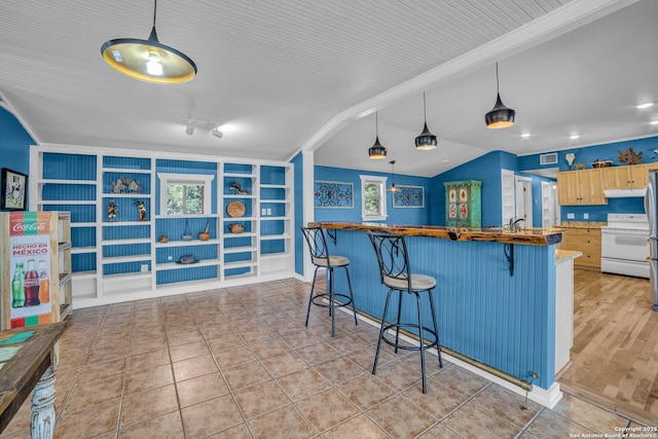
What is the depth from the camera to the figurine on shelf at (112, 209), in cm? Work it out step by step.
Edges: (112, 199), (112, 221)
Real size across the view ≈ 34.4 cm
Size in the image = 221 - 199 = 22 px
Focal length ≈ 300 px
Distance = focal length × real size / size in the image = 300 × 34.4 / 22 = 469.1 cm
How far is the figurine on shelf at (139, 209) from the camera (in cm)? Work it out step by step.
Edges: (138, 200), (143, 221)
Real size across the view ≈ 36.5 cm
Size in the image = √((143 - 138)² + (221 - 200)²) = 22 px
Distance = focal length × real size / size in the image = 300 × 36.5 / 22 = 497.7 cm
